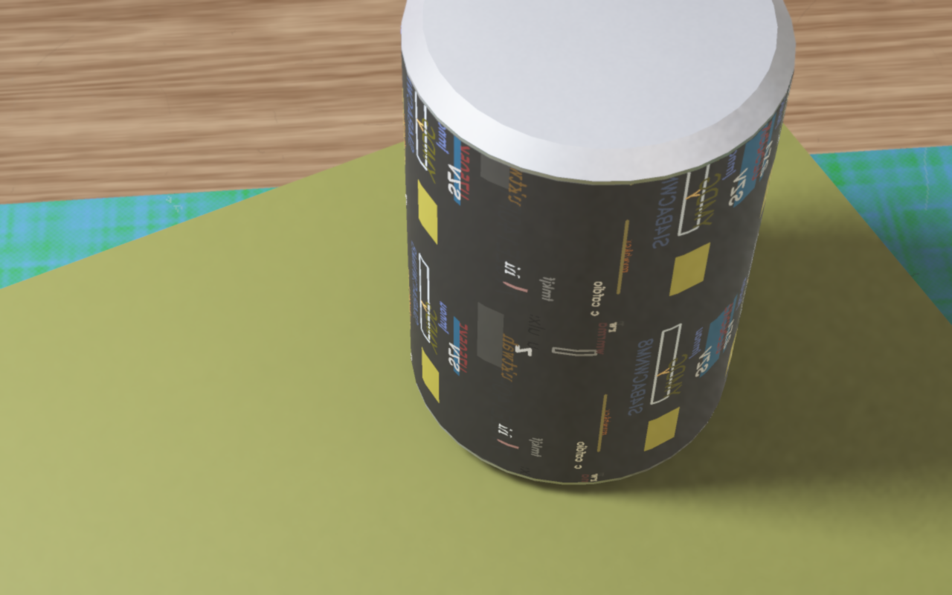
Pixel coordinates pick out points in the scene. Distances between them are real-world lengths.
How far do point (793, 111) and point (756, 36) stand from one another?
3.873 feet

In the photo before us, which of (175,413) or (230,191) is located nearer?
(175,413)

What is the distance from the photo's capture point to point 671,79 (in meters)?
0.316

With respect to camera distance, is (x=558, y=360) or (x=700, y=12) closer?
(x=700, y=12)

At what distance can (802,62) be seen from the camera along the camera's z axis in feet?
4.967

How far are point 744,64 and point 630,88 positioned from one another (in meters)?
0.022

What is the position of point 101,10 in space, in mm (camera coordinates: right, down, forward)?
(-330, -253, 1543)

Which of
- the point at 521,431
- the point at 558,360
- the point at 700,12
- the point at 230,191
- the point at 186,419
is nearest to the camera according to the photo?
the point at 700,12

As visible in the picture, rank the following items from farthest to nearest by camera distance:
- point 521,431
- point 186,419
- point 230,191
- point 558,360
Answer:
point 230,191 > point 186,419 > point 521,431 > point 558,360

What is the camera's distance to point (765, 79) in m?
0.316

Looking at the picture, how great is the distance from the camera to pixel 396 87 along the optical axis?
58.67 inches

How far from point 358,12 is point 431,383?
1192 mm

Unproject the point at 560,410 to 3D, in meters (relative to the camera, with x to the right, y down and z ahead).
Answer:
(0.018, 0.024, 0.364)

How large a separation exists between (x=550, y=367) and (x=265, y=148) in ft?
3.670

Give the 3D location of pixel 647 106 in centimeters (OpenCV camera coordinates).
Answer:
(3.1, -3.4, 31.1)

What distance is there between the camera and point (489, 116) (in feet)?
1.016

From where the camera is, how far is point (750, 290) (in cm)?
42.6

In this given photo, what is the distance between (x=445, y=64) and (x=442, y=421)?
10.3cm

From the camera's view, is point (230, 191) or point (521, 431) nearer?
point (521, 431)

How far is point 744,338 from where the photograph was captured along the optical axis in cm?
41.7

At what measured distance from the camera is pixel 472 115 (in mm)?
311

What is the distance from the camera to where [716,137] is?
30.9 centimetres
